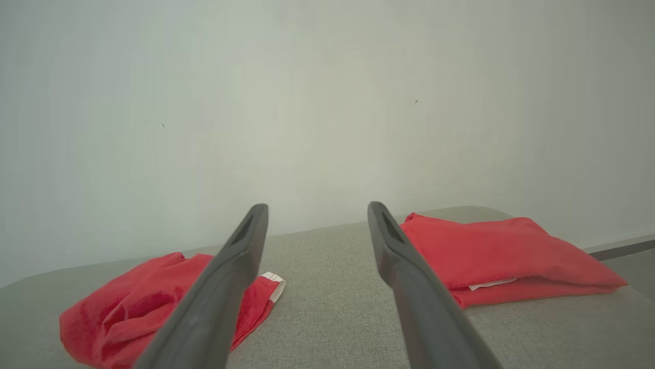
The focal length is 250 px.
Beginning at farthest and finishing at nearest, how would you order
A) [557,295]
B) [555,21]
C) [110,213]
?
1. [110,213]
2. [555,21]
3. [557,295]

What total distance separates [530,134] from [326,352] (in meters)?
0.660

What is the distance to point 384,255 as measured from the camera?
89 mm

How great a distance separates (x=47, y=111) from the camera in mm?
542

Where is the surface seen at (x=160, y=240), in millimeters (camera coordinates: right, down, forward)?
(-434, 97, 645)

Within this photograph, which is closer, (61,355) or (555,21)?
(61,355)

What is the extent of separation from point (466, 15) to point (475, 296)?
0.563m

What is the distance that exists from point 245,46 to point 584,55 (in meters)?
0.743

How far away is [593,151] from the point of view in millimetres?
590

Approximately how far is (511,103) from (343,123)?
383 mm

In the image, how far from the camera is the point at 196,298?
0.066 m

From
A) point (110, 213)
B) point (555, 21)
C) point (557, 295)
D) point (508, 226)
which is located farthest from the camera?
point (110, 213)

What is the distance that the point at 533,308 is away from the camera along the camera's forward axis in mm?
246

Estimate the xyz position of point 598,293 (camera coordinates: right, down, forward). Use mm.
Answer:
(286, 95, 250)

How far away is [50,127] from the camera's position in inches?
21.75

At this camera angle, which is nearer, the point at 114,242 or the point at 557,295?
the point at 557,295

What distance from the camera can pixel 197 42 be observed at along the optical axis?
51.4cm

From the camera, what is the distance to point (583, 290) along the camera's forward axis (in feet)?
0.824

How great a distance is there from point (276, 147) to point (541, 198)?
2.210ft

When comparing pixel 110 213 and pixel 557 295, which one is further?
pixel 110 213

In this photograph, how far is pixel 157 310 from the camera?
20.2 centimetres

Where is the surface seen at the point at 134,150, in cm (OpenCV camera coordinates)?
(-44.8, -12.2, 57.3)

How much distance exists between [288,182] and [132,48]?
1.410 ft
